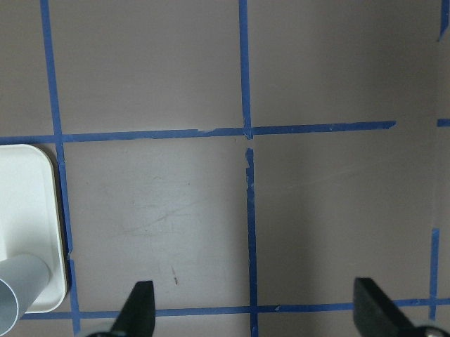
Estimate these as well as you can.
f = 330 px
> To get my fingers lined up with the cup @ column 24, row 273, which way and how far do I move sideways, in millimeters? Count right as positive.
-253
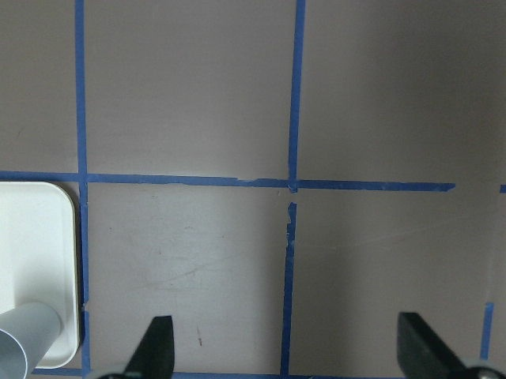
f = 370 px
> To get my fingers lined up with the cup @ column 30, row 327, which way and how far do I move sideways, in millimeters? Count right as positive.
-249
